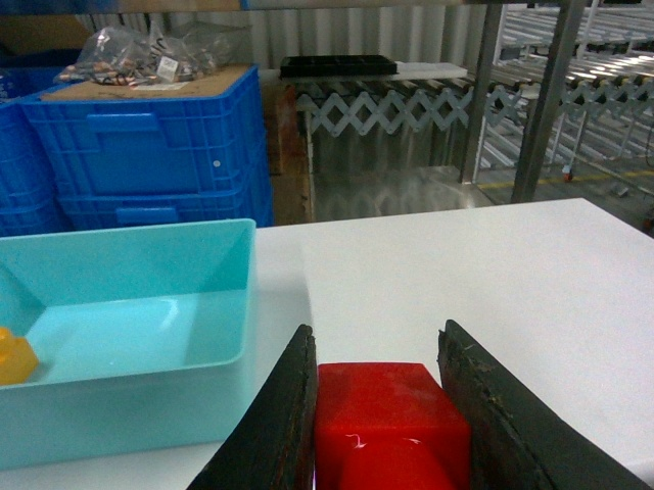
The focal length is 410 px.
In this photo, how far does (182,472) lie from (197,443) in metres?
0.024

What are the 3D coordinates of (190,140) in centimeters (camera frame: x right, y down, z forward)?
(-22.6, -18.5, 65.8)

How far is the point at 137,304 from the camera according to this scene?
20.35 inches

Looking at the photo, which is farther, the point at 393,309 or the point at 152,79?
the point at 152,79

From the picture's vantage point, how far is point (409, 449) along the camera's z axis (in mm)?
75

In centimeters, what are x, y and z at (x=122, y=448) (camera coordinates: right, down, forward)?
(-17.5, 16.2, 34.2)

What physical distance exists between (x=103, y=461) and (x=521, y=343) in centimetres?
43.3

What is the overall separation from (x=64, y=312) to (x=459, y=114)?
5.061 ft

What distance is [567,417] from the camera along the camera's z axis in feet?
1.262

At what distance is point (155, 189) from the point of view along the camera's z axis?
27.57 inches

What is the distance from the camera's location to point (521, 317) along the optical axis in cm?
50.4

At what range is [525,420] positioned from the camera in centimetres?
6.6

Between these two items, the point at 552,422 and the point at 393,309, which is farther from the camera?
the point at 393,309

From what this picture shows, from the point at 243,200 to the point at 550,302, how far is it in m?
0.523

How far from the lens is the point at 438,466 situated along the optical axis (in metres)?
0.073

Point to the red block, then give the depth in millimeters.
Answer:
[390,423], 78 millimeters

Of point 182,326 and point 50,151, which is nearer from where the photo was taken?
point 182,326

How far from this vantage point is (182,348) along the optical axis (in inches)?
17.88
